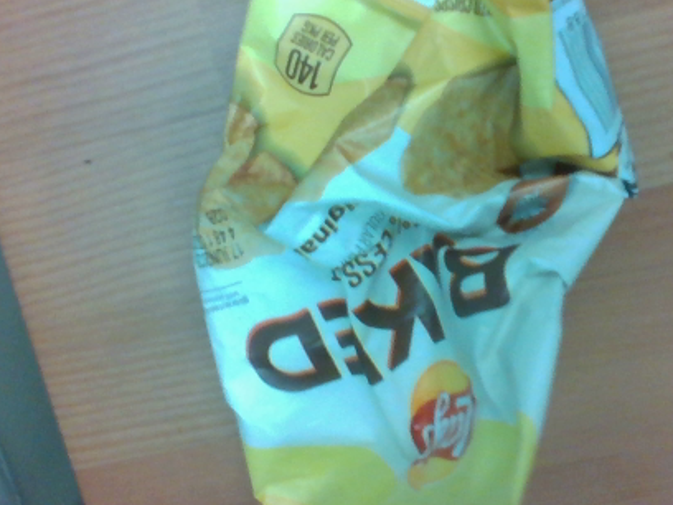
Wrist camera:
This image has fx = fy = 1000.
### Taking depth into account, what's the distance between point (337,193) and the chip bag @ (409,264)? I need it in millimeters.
34 millimeters

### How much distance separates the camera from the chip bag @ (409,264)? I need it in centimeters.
23.0 centimeters

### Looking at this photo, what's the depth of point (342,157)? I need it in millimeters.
204 millimeters

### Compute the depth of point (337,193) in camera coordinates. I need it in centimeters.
20.4 centimeters

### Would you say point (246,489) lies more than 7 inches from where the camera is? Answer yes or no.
yes

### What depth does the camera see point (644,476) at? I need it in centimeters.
26.3 centimeters

